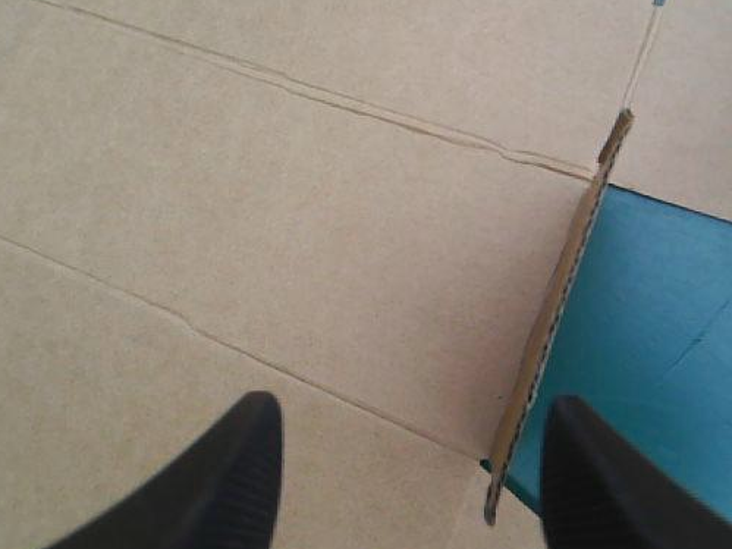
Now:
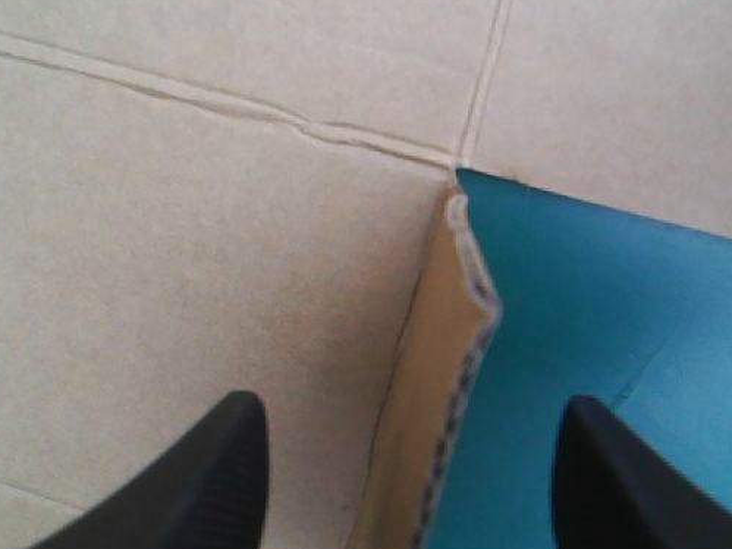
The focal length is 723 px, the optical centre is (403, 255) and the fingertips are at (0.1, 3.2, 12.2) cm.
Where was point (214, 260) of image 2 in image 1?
[437, 229]
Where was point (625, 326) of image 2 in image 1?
[701, 291]
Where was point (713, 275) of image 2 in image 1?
out of view
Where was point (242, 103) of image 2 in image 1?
[468, 138]
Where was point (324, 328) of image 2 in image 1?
[500, 274]
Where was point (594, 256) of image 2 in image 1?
[681, 241]
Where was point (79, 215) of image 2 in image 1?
[360, 198]
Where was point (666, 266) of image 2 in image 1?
[728, 251]
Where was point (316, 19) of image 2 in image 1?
[518, 93]
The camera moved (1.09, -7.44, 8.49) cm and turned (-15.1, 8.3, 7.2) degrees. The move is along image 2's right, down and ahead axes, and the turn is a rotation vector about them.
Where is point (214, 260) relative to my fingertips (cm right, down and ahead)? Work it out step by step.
Match in image 1: (437, 229)
Lens distortion: small
Corrected for the turn = (437, 229) rotated by (15.1, -8.3, -7.2) degrees = (315, 34)
Disparity in y = 34 - 260 = -226 px
Pixels from centre = 34 - 255 = -221 px
Depth = (focal length * move down - pixels from centre * move ahead) / disparity = (723 * (-7.44) - (-221) * 8.49) / (-226) = (-5379.12 - (-1876.29)) / (-226) = -3502.83 / (-226) = 15.5 cm
Right of the camera = (x - centre x) * depth / focal length = (214 - 403) * 15.5 / 723 = -4.1 cm
Down from the camera = (y - centre y) * depth / focal length = (260 - 255) * 15.5 / 723 = 0.1 cm
From the fingertips = (right, down, depth) - fingertips = (-4.1, 0.1, 15.5) - (0.1, 3.2, 12.2) = (-4.2, -3.1, 3.3) cm
Would the fingertips close on that exact spot? no
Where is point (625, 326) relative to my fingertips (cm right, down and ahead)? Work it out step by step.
Match in image 1: (701, 291)
Lens distortion: small
Corrected for the turn = (701, 291) rotated by (15.1, -8.3, -7.2) degrees = (581, 70)
Disparity in y = 70 - 326 = -256 px
Pixels from centre = 70 - 255 = -185 px
Depth = (focal length * move down - pixels from centre * move ahead) / disparity = (723 * (-7.44) - (-185) * 8.49) / (-256) = (-5379.12 - (-1570.65)) / (-256) = -3808.47 / (-256) = 14.9 cm
Right of the camera = (x - centre x) * depth / focal length = (625 - 403) * 14.9 / 723 = 4.6 cm
Down from the camera = (y - centre y) * depth / focal length = (326 - 255) * 14.9 / 723 = 1.5 cm
From the fingertips = (right, down, depth) - fingertips = (4.6, 1.5, 14.9) - (0.1, 3.2, 12.2) = (4.5, -1.7, 2.7) cm
Would the fingertips close on that exact spot? no
